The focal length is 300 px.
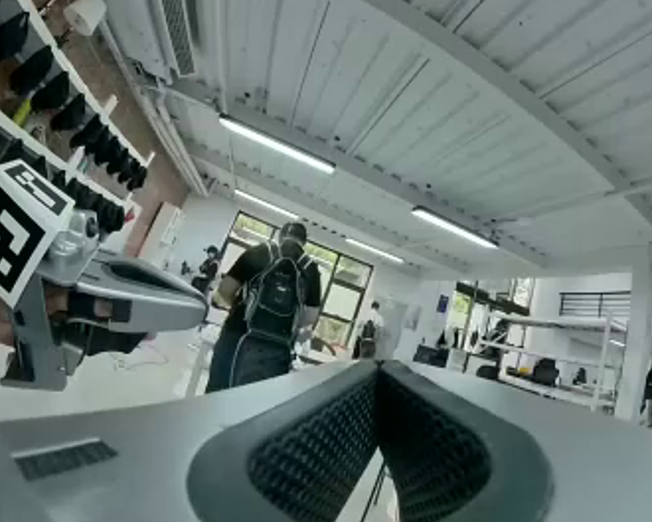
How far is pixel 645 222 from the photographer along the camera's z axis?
1765 millimetres

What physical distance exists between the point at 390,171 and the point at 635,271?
3213mm

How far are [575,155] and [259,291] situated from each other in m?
2.24

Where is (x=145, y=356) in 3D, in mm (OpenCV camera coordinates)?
(-2058, 1113, 3247)

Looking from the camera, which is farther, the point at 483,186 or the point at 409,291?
the point at 409,291

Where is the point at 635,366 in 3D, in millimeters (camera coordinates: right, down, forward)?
(3178, 1288, 2146)

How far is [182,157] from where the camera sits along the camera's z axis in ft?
14.10

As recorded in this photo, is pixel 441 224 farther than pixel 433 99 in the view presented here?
Yes

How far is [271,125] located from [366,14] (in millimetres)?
2009

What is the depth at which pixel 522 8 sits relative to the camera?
965mm

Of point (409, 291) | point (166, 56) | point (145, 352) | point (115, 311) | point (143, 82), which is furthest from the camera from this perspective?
point (409, 291)

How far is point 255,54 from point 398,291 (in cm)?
494.8

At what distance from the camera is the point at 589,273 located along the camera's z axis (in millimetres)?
3088

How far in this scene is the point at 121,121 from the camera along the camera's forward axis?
3.00m

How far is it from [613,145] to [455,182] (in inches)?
64.83

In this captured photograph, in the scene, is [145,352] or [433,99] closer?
[433,99]

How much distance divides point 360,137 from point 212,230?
4013 millimetres

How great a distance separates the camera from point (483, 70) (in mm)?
1319

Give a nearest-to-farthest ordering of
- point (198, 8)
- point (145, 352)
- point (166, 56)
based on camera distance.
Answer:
1. point (198, 8)
2. point (166, 56)
3. point (145, 352)

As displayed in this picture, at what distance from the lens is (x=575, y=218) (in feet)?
8.34

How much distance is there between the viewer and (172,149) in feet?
13.38

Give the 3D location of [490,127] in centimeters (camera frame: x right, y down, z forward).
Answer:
(125.2, -101.3, 192.0)

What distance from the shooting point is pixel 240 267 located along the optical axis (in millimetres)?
1906
